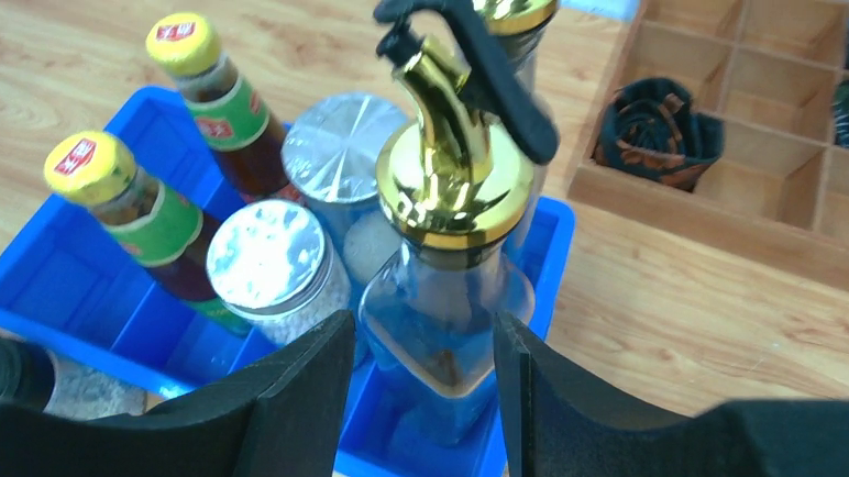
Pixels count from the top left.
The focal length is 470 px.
> Along the approach direction, how far must the gripper still advance to reach the jar @ (x=275, y=269) in inches? No need to be exact.
2 in
> Is the jar @ (x=275, y=269) sitting left or right of the fingertips?
Left
> How much does the wrist need to advance for the fingertips to be even with the blue divided bin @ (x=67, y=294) in inches? No need to be exact.
5 in
